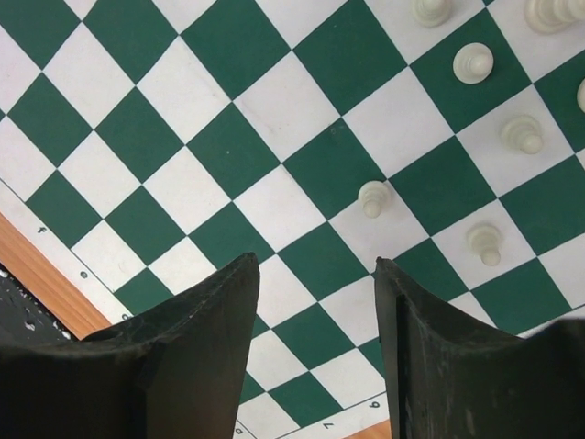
Is the gripper going to be short of the board at (173, 145) even after moving 4.8 cm in the direction it points?
Yes
side-to-side offset of the board at (173, 145) from fingertips
Left 7.6 cm
